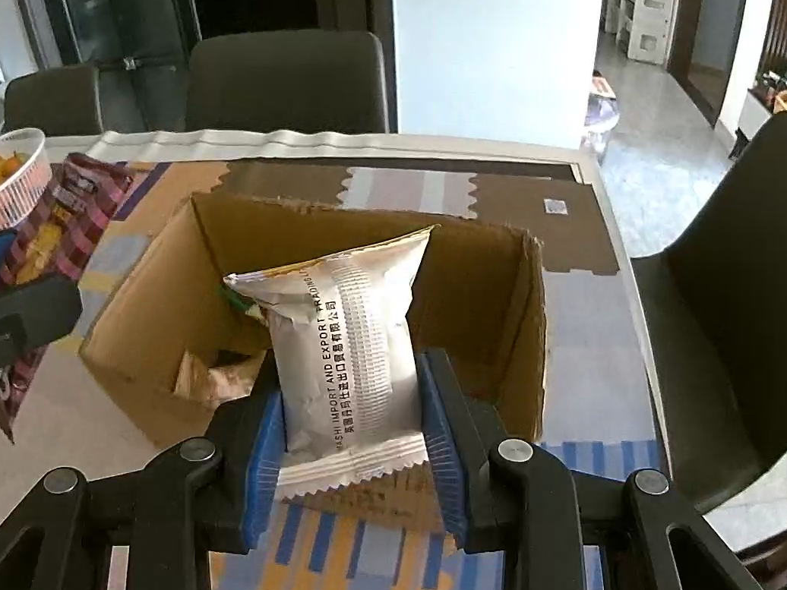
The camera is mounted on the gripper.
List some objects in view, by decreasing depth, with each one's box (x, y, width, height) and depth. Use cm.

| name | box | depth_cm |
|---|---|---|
| dark gray chair | [4, 64, 141, 73] | 80.5 |
| dark gray chair | [186, 30, 204, 104] | 76.6 |
| brown cardboard box | [80, 192, 465, 255] | 30.4 |

